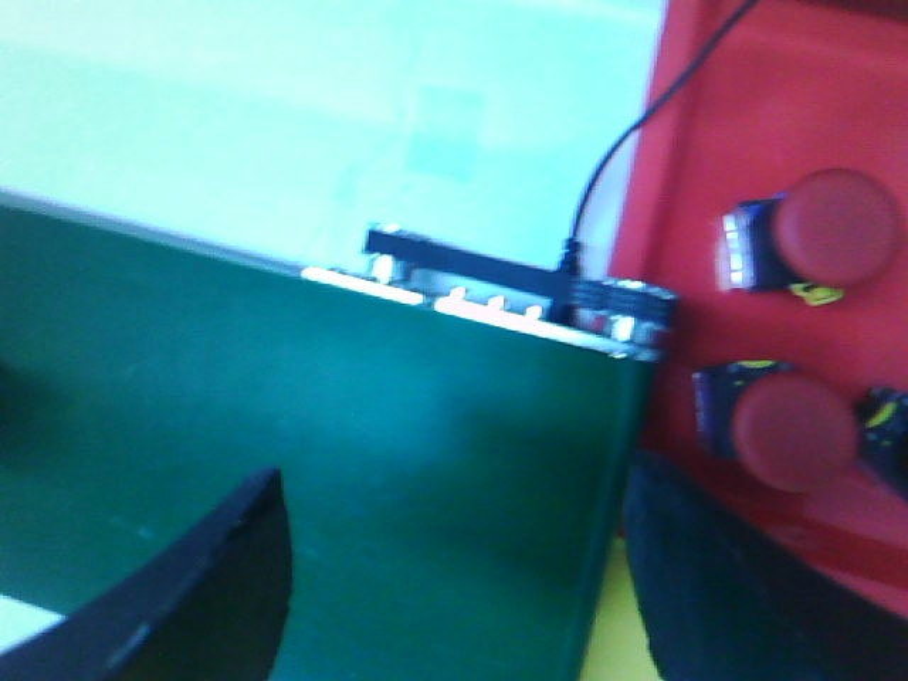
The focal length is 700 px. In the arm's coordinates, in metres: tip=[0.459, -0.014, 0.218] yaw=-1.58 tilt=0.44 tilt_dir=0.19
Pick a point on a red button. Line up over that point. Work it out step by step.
Red button: at (792, 424)
Going straight down, the gripper lands at: (497, 440)
Error right in the image ~ 0.095 m
Error up in the image ~ 0.005 m
Image right, in the arm's axes = (cos(yaw), sin(yaw)) = (cos(-1.58), sin(-1.58)) = (-0.009, -1.000)
Image up, in the arm's axes = (-sin(yaw), cos(yaw)) = (1.000, -0.009)
Move = error right * image right + error up * image up = 0.095 * (-0.009, -1.000) + 0.005 * (1.000, -0.009) = (0.004, -0.095) m
New position = tip + move = (0.459, -0.014) + (0.004, -0.095) = (0.463, -0.109) m
Length of the move = sqrt(0.004**2 + (-0.095)**2) = 0.095 m
Lined up to begin with (within 0.02 m)? 0.095 >= 0.02, so no
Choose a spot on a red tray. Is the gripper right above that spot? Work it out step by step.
Red tray: at (802, 92)
Going straight down, the gripper lands at: (497, 440)
Error right in the image ~ 0.129 m
Error up in the image ~ 0.137 m
Image right, in the arm's axes = (cos(yaw), sin(yaw)) = (cos(-1.58), sin(-1.58)) = (-0.009, -1.000)
Image up, in the arm's axes = (-sin(yaw), cos(yaw)) = (1.000, -0.009)
Move = error right * image right + error up * image up = 0.129 * (-0.009, -1.000) + 0.137 * (1.000, -0.009) = (0.136, -0.130) m
New position = tip + move = (0.459, -0.014) + (0.136, -0.130) = (0.595, -0.144) m
Length of the move = sqrt(0.136**2 + (-0.130)**2) = 0.188 m
Lined up (within 0.02 m)? 0.188 >= 0.02, so no
